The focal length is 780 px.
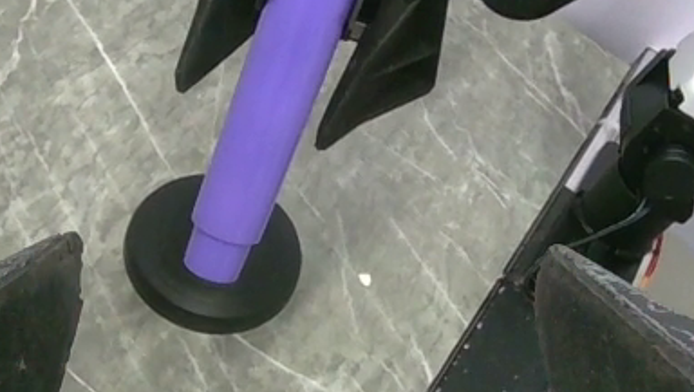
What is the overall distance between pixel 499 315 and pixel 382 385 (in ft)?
0.352

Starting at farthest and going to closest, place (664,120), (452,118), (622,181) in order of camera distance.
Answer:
(452,118)
(622,181)
(664,120)

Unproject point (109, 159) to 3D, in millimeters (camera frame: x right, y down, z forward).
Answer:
(-155, -24, 508)

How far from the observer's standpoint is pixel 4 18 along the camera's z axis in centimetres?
55.0

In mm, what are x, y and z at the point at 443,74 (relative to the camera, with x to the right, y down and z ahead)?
(84, -106, 681)

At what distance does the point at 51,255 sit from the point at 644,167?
46.2 cm

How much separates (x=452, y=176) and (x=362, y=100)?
0.252m

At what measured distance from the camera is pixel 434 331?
0.514 metres

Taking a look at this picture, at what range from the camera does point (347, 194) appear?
0.560 meters

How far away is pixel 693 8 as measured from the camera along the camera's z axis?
778 millimetres

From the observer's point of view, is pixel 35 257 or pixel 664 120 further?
pixel 664 120

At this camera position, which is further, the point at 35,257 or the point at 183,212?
the point at 183,212

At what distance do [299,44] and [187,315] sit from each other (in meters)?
0.209

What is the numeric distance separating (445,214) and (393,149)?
0.216 feet

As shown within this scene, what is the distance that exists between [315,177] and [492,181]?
0.150 meters

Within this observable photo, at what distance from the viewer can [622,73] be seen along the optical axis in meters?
0.782

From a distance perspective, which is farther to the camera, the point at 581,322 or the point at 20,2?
the point at 20,2

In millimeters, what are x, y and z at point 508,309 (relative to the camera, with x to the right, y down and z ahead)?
(111, 78, 542)

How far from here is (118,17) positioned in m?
0.591

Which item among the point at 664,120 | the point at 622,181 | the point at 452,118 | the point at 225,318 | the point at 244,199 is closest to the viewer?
the point at 244,199

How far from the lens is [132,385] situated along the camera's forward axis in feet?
1.398

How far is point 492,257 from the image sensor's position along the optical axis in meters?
0.571

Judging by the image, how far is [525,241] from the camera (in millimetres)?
592
